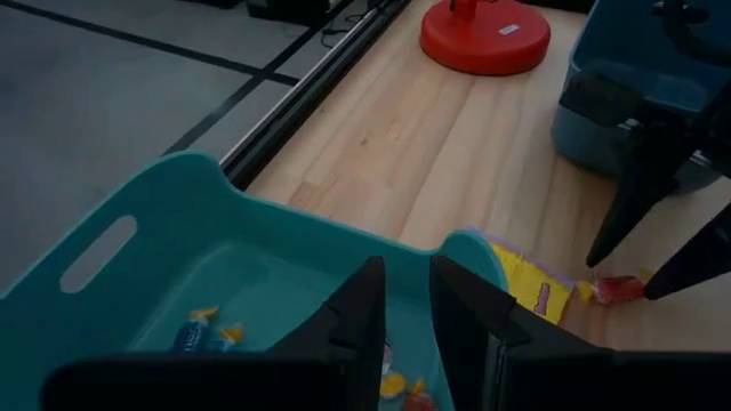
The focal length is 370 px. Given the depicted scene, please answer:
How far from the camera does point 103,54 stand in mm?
2020

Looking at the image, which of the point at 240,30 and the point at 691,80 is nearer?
the point at 691,80

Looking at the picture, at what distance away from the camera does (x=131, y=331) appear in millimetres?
216

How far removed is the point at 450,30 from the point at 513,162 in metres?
0.188

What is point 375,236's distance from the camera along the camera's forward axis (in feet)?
0.685

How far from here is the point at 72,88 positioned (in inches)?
71.81

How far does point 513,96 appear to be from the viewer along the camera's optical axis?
376 mm

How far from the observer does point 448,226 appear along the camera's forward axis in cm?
27.6

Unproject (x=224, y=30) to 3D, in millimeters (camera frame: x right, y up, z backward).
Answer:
(-849, 1056, -2170)

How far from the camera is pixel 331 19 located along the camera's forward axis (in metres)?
2.233

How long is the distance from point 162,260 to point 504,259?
22.1 centimetres

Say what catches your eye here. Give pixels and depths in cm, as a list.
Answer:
- teal bin [150, 263]: 22.1 cm

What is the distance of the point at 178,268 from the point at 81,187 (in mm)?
1536

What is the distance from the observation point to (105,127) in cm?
164.1

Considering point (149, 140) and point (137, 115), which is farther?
point (137, 115)

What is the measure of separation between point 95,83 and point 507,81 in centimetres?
217.0

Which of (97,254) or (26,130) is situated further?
(26,130)

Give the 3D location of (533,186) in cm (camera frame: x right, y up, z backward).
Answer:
(13.5, 1.8, -30.0)
